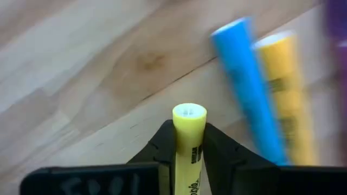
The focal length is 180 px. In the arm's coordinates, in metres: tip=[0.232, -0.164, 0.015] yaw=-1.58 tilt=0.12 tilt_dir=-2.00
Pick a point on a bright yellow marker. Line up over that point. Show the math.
Bright yellow marker: pixel (188, 142)
Where the gripper would land: (191, 129)
Offset right in the image ~ -0.004 m
Offset up in the image ~ 0.004 m
Image right, in the arm's axes = (cos(yaw), sin(yaw)) = (cos(-1.58), sin(-1.58)) = (-0.009, -1.000)
Image up, in the arm's axes = (-sin(yaw), cos(yaw)) = (1.000, -0.009)
Move = offset right * image right + offset up * image up = -0.004 * (-0.009, -1.000) + 0.004 * (1.000, -0.009) = (0.004, 0.004) m
Target = tip + move = (0.232, -0.164) + (0.004, 0.004) = (0.236, -0.160) m
Length of the move = sqrt(0.004**2 + 0.004**2) = 0.006 m
Already lined up (within 0.02 m)? 0.006 < 0.02, so yes
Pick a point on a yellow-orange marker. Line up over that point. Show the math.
Yellow-orange marker: pixel (284, 93)
Where the gripper would land: (191, 129)
Offset right in the image ~ 0.054 m
Offset up in the image ~ 0.024 m
Image right, in the arm's axes = (cos(yaw), sin(yaw)) = (cos(-1.58), sin(-1.58)) = (-0.009, -1.000)
Image up, in the arm's axes = (-sin(yaw), cos(yaw)) = (1.000, -0.009)
Move = offset right * image right + offset up * image up = 0.054 * (-0.009, -1.000) + 0.024 * (1.000, -0.009) = (0.024, -0.054) m
Target = tip + move = (0.232, -0.164) + (0.024, -0.054) = (0.256, -0.218) m
Length of the move = sqrt(0.024**2 + (-0.054)**2) = 0.059 m
Already lined up (within 0.02 m)? 0.059 >= 0.02, so no
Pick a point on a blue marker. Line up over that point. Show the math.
Blue marker: pixel (249, 86)
Where the gripper would land: (191, 129)
Offset right in the image ~ 0.031 m
Offset up in the image ~ 0.029 m
Image right, in the arm's axes = (cos(yaw), sin(yaw)) = (cos(-1.58), sin(-1.58)) = (-0.009, -1.000)
Image up, in the arm's axes = (-sin(yaw), cos(yaw)) = (1.000, -0.009)
Move = offset right * image right + offset up * image up = 0.031 * (-0.009, -1.000) + 0.029 * (1.000, -0.009) = (0.029, -0.031) m
Target = tip + move = (0.232, -0.164) + (0.029, -0.031) = (0.261, -0.195) m
Length of the move = sqrt(0.029**2 + (-0.031)**2) = 0.042 m
Already lined up (within 0.02 m)? 0.042 >= 0.02, so no
